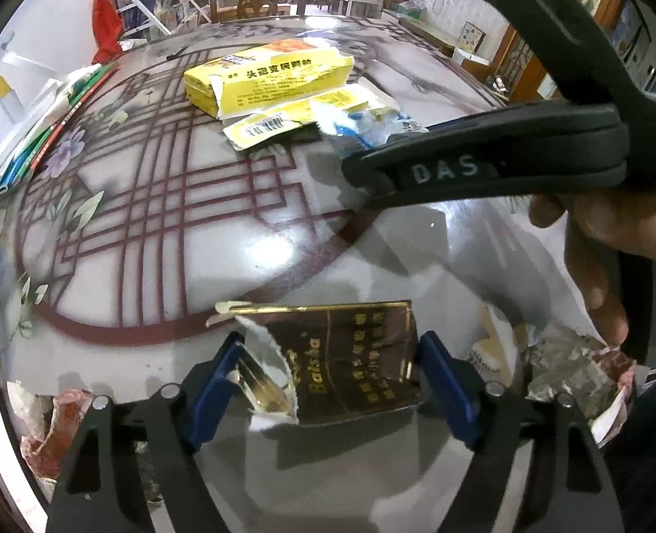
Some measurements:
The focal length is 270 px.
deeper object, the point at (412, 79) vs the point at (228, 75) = point at (412, 79)
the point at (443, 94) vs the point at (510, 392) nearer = point at (510, 392)
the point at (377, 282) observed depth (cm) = 14.4
